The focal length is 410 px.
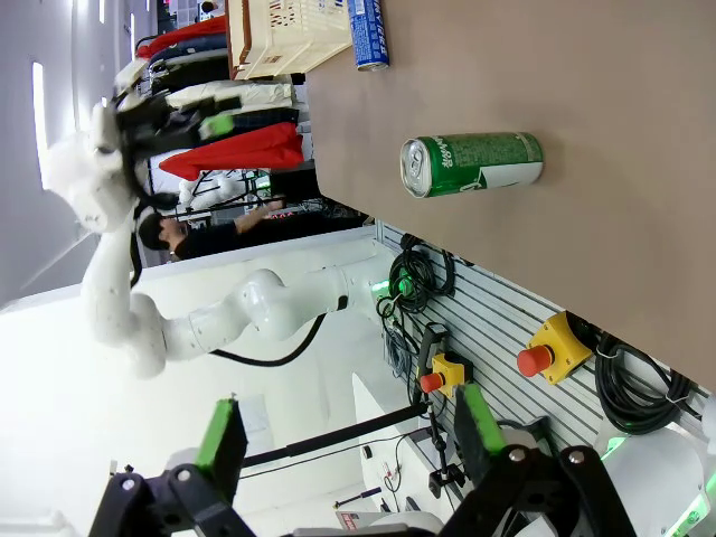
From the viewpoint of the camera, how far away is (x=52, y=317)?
160.5 cm

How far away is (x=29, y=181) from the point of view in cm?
229.9

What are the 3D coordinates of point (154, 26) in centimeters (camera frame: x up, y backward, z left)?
(546.5, -678.5, 442.4)

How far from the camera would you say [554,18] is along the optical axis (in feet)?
0.91

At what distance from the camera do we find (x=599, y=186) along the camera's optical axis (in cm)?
29.4

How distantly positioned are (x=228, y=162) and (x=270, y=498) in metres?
1.99

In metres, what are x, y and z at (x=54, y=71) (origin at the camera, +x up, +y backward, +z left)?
(1.988, -2.709, 2.936)

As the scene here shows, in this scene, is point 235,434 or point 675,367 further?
point 675,367

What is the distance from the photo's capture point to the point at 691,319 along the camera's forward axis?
226 millimetres

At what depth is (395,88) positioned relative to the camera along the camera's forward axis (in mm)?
580

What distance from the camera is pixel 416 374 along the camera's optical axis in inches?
38.02

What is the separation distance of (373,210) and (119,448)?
2.06 m

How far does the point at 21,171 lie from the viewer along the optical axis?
2162 mm

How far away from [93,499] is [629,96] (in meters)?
2.92

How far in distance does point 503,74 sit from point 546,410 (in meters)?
0.52

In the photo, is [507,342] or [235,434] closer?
[235,434]

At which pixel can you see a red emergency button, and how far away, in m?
(535,361), 0.482 m

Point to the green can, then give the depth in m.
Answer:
(470, 163), 0.321 m

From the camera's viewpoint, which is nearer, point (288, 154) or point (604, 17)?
point (604, 17)
